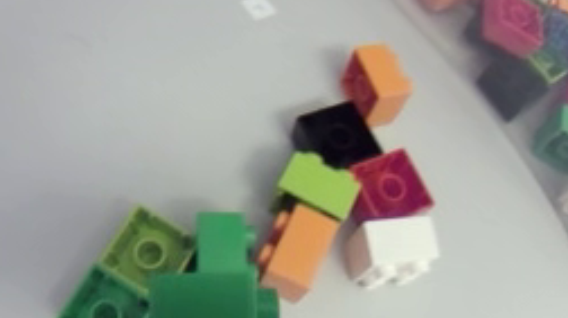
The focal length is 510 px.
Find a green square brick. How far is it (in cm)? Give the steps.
Location: (152, 246)
Edges: (129, 283), (167, 224)
Apparent span = sqrt((167 - 129)^2 + (283 - 224)^2) = 70 px
True span ≈ 3.0 cm
Distance from the camera = focal length * true span / apparent span = 510 * 3.0 / 70 = 21.9 cm
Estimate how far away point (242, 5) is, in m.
0.28
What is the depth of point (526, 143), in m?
0.25
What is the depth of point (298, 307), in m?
0.23
